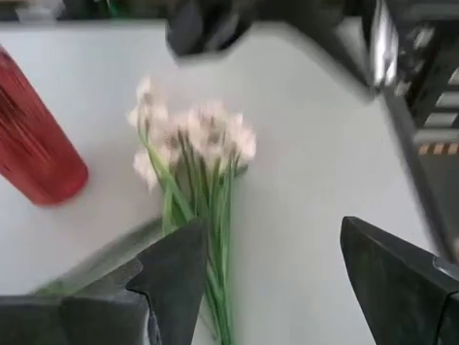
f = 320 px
relative position of the red vase wrt fingertips in gripper coords
(Unit: meters)
0.162 to the left, 0.025 up, 0.097 forward
